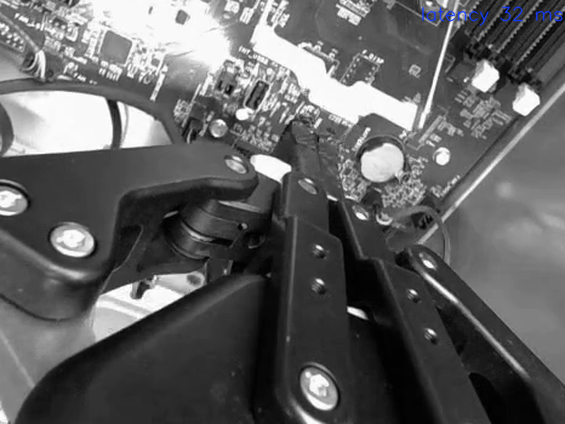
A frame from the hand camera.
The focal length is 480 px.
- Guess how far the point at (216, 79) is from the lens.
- 19.7 cm
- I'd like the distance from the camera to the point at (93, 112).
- 21.9 cm
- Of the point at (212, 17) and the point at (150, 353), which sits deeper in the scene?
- the point at (212, 17)
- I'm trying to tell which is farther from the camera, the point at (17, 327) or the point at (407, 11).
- the point at (407, 11)
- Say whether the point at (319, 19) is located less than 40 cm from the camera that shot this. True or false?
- true
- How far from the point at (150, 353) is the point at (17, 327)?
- 2.0 cm
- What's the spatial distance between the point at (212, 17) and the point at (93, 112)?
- 7.7 cm
